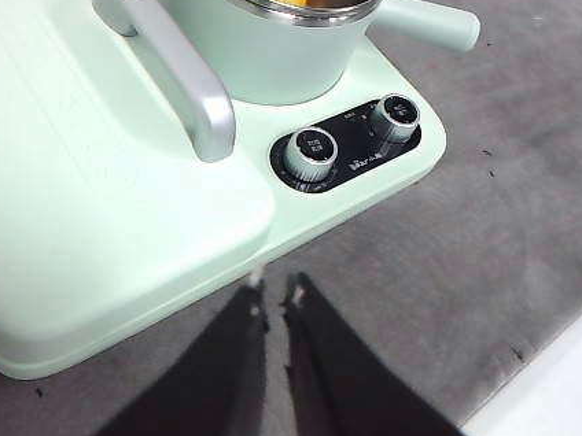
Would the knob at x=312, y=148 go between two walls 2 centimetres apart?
no

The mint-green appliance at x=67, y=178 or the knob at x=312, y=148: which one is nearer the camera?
the mint-green appliance

